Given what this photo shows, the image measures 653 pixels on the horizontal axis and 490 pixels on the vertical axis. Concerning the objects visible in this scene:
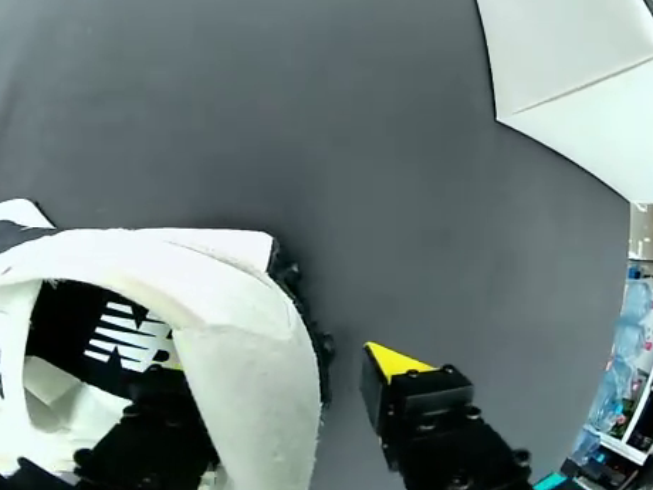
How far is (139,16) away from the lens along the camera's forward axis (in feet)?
0.397

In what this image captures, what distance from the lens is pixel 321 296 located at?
154mm

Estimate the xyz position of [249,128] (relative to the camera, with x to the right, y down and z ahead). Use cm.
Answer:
(-3.9, -6.0, 14.2)

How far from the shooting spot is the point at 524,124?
0.164 metres

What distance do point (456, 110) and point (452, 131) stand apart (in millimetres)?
17

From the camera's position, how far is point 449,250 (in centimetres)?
16.9

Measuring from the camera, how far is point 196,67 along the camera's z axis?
13.3cm

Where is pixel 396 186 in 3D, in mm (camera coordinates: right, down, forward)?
(39, -32, 160)

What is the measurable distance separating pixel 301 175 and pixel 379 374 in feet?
0.335

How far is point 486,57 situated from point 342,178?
161mm

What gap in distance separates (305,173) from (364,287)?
0.220 ft

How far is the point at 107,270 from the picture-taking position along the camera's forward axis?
0.065 meters

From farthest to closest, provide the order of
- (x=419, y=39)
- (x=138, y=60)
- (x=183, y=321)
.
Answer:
(x=419, y=39) > (x=138, y=60) > (x=183, y=321)

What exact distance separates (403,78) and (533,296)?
18.3 cm

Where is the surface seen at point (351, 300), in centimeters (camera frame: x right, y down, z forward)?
(1.3, 2.9, 15.7)

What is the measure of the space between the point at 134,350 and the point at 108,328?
0.047ft

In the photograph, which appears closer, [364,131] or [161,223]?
[161,223]

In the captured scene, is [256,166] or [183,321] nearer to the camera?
[183,321]

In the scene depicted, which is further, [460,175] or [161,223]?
[460,175]

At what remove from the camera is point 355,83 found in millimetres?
153

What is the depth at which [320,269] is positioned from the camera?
0.153 meters

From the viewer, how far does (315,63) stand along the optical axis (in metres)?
0.147

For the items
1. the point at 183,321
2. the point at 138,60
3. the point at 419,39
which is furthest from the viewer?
the point at 419,39
